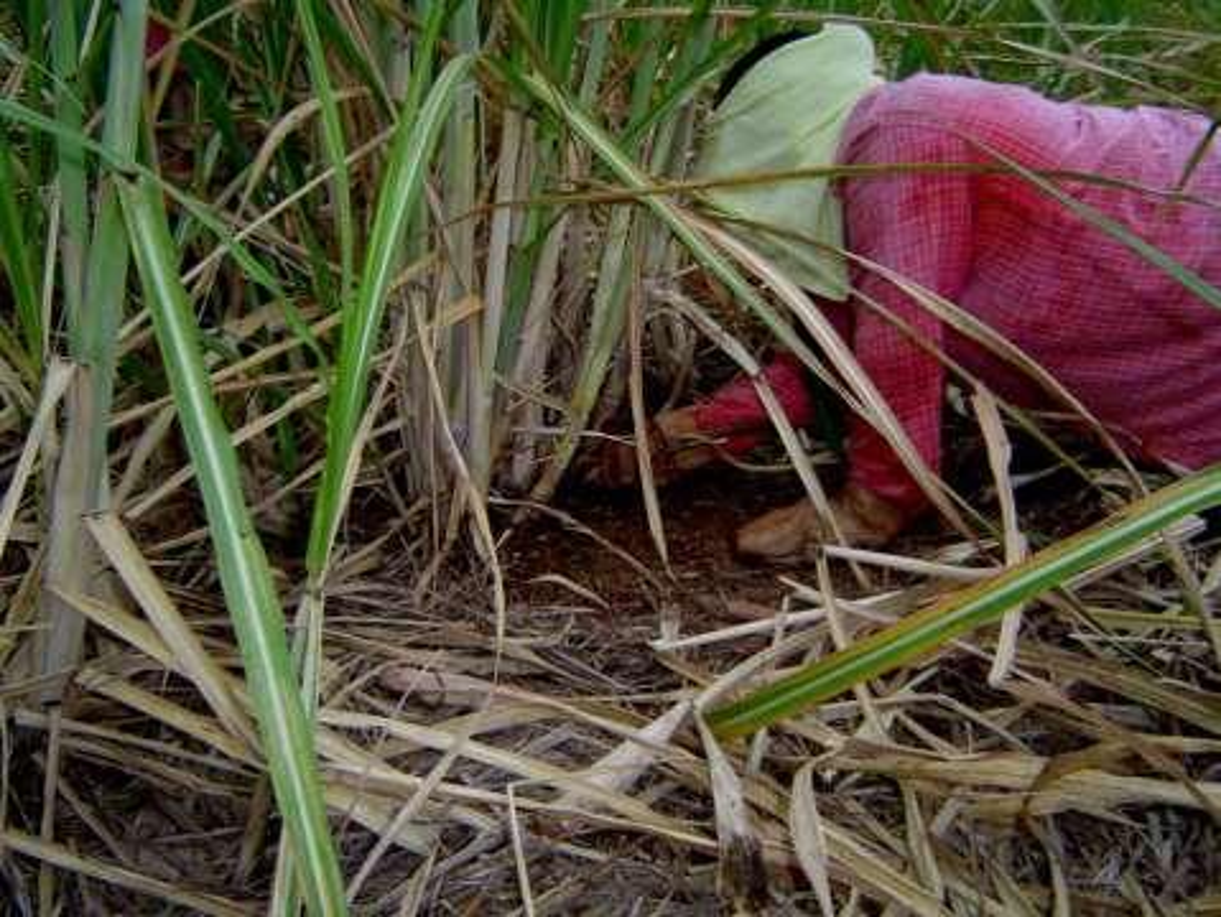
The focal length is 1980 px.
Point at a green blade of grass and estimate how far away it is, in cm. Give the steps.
Pixel: (373, 296)
Endpoints: (312, 571), (455, 62)
Size in pixels = √((455 - 312)² + (571 - 62)²) = 529 px
True size ≈ 47.7 cm
Distance = focal length × true size / size in pixels = 1980 × 47.7 / 529 = 178.5 cm
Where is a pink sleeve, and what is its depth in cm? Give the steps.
Pixel: (921, 255)
Endpoints: (895, 500), (911, 128)
Size in pixels = √((911 - 895)² + (500 - 128)²) = 372 px
True size ≈ 45.9 cm
Distance = focal length × true size / size in pixels = 1980 × 45.9 / 372 = 244.3 cm
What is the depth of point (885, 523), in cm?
248.3
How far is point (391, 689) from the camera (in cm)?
211.2
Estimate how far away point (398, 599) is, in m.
2.267
